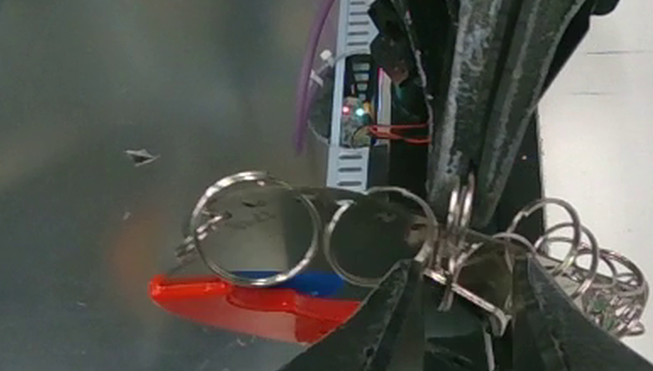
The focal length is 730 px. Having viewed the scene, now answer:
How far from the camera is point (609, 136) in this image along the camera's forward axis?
0.543 meters

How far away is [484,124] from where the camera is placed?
148 mm

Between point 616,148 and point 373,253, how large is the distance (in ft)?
1.402

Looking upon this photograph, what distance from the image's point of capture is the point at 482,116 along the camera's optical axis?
14.6 centimetres

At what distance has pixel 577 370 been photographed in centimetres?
8.4

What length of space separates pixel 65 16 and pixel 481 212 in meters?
0.623

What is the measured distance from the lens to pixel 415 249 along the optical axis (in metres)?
0.165

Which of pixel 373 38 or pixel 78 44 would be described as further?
pixel 78 44

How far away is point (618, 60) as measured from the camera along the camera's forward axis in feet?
1.881

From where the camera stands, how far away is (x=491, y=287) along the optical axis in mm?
159

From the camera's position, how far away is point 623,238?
19.81 inches

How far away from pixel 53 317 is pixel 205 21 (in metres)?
0.273

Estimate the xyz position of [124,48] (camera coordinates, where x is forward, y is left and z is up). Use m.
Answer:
(0.670, 0.167, 0.117)

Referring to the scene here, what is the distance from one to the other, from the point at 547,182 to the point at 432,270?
1.325 ft

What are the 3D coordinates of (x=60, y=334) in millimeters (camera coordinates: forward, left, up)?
(558, 182, -105)

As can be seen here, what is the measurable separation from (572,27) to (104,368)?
0.458 m

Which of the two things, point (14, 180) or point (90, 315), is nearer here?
point (90, 315)

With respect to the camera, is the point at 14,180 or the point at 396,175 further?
the point at 14,180

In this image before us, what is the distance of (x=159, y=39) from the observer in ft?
2.188

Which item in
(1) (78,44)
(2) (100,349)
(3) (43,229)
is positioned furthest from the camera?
(1) (78,44)

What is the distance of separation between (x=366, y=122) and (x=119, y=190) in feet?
0.645

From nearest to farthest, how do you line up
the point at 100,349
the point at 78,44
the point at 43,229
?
1. the point at 100,349
2. the point at 43,229
3. the point at 78,44

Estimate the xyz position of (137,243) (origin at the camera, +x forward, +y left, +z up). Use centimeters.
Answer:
(57.9, 13.5, -4.3)
